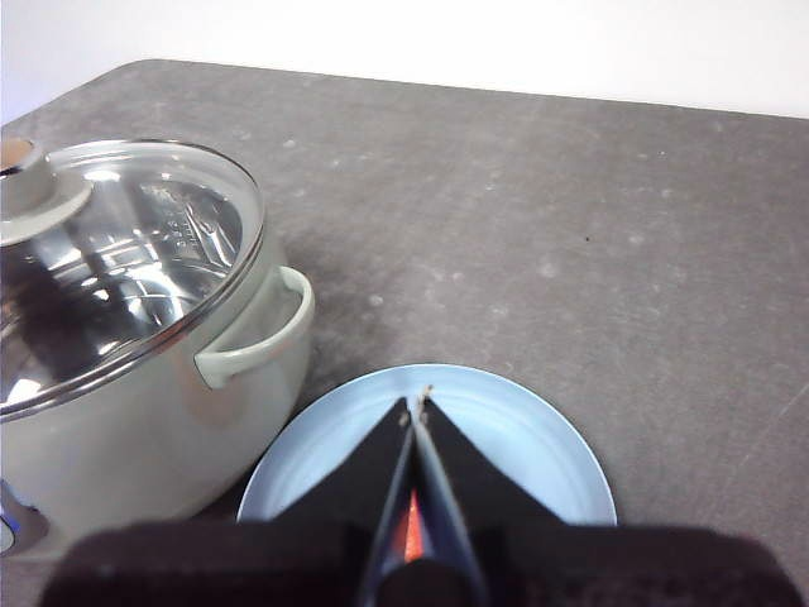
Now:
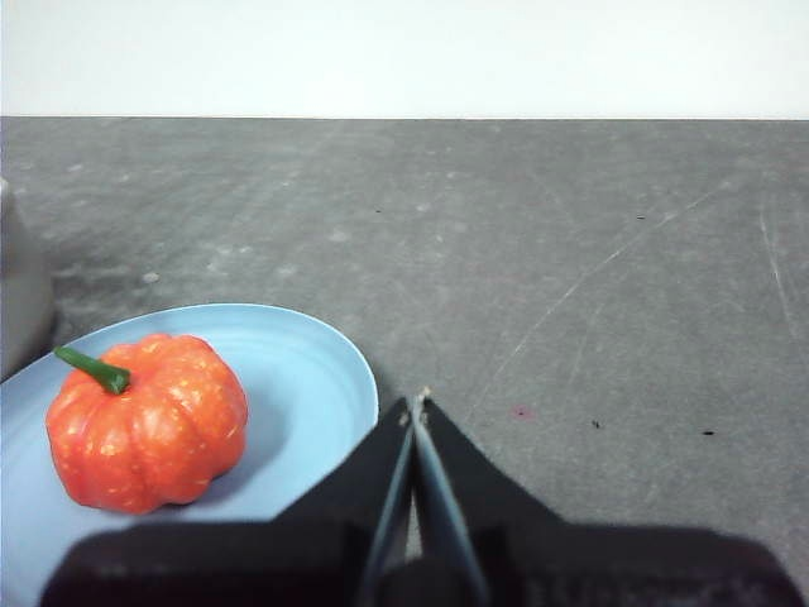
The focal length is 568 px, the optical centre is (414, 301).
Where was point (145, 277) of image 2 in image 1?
[372, 299]
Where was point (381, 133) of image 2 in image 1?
[584, 120]
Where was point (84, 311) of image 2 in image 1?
[325, 335]
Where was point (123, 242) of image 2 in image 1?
[345, 250]
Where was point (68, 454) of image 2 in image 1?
hidden
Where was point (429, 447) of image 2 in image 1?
on the gripper
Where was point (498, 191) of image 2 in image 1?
[722, 226]
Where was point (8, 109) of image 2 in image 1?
[216, 56]
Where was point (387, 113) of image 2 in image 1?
[591, 91]
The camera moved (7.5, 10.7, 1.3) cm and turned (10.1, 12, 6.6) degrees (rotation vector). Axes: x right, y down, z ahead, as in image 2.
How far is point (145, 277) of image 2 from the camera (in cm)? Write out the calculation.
Same point in image 1: (372, 299)
Lens distortion: small
Corrected for the turn = (372, 299) rotated by (-10.1, -12, -6.6) degrees = (253, 414)
Parallax in y = 414 - 277 = 137 px
Pixels from centre = 414 - 301 = 113 px
Depth = (focal length * move down - pixels from centre * move ahead) / parallax = (568 * 10.7 - 113 * 1.3) / 137 = (6077.6 - 146.9) / 137 = 5930.7 / 137 = 43.3 cm
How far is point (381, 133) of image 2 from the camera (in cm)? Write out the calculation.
Same point in image 1: (584, 120)
Lens distortion: small
Corrected for the turn = (584, 120) rotated by (-10.1, -12, -6.6) degrees = (442, 220)
Parallax in y = 220 - 133 = 87 px
Pixels from centre = 220 - 301 = -81 px
Depth = (focal length * move down - pixels from centre * move ahead) / parallax = (568 * 10.7 - (-81) * 1.3) / 87 = (6077.6 - (-105.3)) / 87 = 6182.9 / 87 = 71.1 cm
